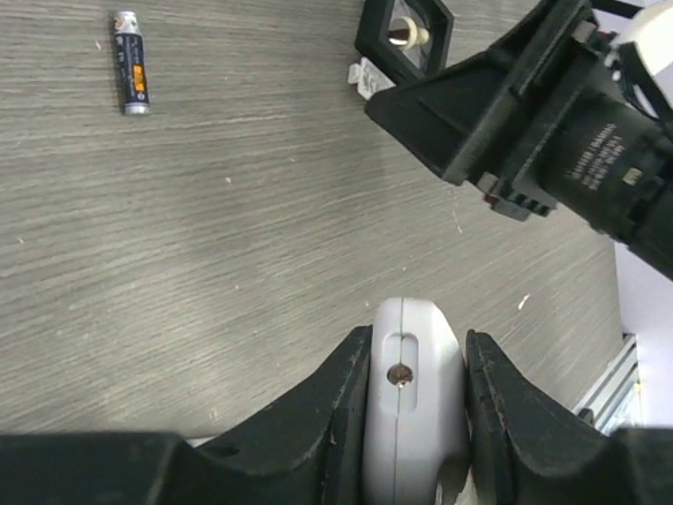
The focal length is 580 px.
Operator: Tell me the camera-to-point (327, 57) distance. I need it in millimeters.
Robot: 353
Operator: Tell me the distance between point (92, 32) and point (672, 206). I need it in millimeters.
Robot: 252
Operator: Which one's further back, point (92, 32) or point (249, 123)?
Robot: point (249, 123)
